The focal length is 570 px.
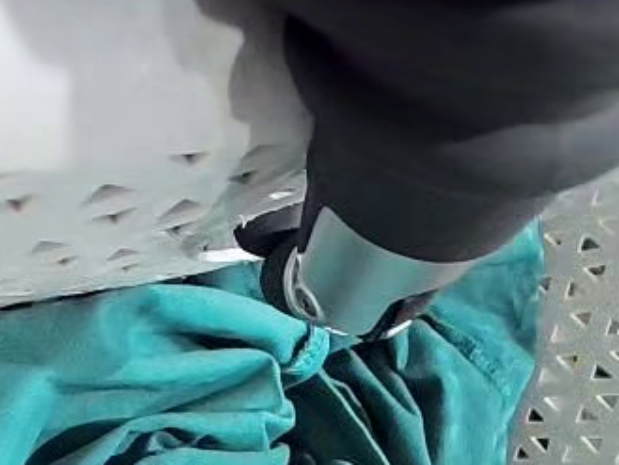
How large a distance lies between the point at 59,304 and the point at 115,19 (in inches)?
3.55

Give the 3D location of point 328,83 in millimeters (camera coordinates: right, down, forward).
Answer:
(2, -16, 60)

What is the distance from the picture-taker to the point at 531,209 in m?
0.072

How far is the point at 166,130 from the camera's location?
5.8cm

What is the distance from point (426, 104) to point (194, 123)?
24 millimetres

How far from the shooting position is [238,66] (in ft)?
0.190

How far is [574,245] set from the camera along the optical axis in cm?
21.8

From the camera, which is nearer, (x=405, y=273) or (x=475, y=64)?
(x=475, y=64)

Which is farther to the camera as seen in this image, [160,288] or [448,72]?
[160,288]

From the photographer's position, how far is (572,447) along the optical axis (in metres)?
0.230

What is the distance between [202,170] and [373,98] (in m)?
0.022

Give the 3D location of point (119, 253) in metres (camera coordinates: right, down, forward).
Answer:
(-0.033, 0.004, 0.097)

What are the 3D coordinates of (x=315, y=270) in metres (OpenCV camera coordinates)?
(0.001, 0.006, 0.093)

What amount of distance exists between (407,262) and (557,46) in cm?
3.8

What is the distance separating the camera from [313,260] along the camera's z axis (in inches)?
3.58

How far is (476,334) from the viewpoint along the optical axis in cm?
20.3

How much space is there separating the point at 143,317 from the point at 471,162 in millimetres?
88

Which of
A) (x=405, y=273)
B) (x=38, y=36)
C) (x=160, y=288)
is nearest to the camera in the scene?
(x=38, y=36)

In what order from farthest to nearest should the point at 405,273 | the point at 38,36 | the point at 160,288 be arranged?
the point at 160,288
the point at 405,273
the point at 38,36

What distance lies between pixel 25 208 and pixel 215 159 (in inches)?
0.92

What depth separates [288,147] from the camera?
69 millimetres

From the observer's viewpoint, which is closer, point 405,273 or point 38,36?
point 38,36

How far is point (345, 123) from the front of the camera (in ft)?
0.203
